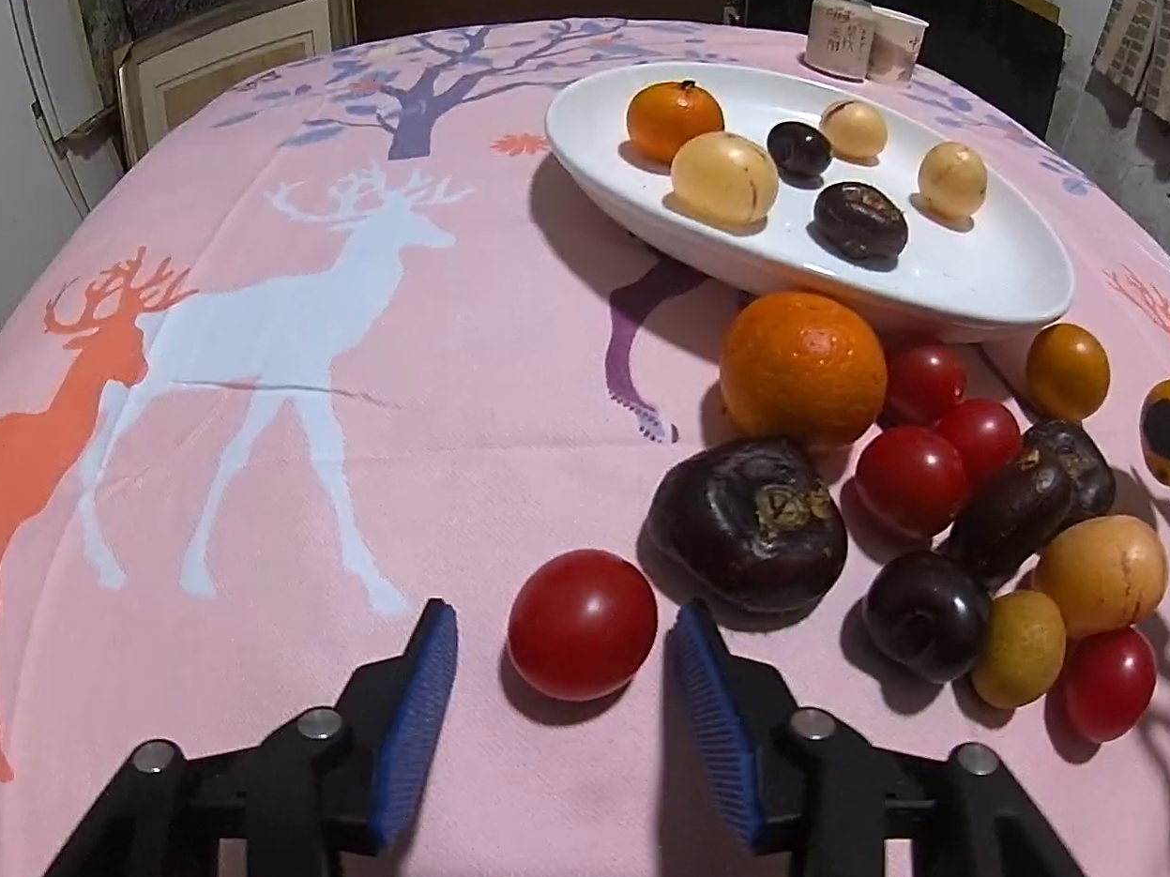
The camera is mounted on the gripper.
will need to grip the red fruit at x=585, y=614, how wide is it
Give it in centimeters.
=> 2.7
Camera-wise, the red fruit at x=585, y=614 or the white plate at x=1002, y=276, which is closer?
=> red fruit
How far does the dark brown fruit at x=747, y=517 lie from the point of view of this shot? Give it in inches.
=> 4.8
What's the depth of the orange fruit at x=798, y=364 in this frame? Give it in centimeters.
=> 12.9
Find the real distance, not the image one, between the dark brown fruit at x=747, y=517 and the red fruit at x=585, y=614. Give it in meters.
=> 0.043
